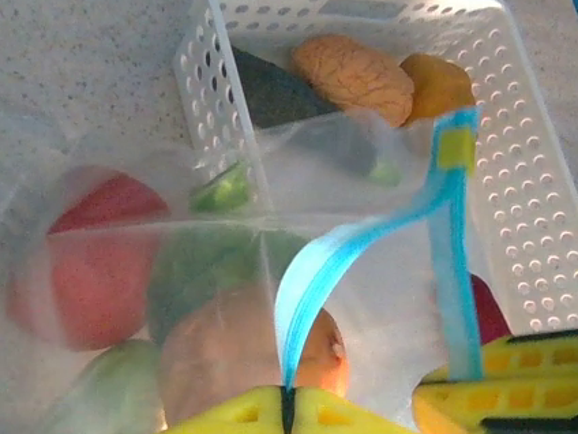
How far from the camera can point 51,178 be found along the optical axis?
282 mm

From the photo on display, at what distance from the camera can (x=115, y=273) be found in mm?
229

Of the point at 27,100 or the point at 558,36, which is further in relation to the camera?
the point at 558,36

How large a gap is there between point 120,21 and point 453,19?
242 millimetres

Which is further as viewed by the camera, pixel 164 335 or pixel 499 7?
pixel 499 7

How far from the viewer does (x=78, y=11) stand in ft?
1.039

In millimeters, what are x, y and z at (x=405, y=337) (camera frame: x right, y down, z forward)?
(80, 83, 365)

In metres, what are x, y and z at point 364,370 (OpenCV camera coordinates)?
(0.049, 0.100, 0.344)

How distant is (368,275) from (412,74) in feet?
0.502

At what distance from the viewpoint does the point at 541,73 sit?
560 millimetres

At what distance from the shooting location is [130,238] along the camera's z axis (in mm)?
237

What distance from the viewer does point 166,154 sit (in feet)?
1.048

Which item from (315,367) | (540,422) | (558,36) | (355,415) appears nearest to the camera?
(355,415)

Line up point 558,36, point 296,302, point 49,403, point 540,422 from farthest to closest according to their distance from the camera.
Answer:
point 558,36
point 49,403
point 540,422
point 296,302

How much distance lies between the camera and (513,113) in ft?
1.342

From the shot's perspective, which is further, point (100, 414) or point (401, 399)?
point (401, 399)

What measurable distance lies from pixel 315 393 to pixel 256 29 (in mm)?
290

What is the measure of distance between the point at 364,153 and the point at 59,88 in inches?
7.81

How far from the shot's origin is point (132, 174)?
0.306 m

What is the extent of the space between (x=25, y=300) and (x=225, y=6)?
19.2 centimetres

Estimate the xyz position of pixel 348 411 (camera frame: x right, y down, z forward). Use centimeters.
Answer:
(0.9, 2.9, 8.0)

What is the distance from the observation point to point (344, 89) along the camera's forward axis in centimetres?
35.4

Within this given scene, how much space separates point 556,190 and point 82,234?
32.8cm
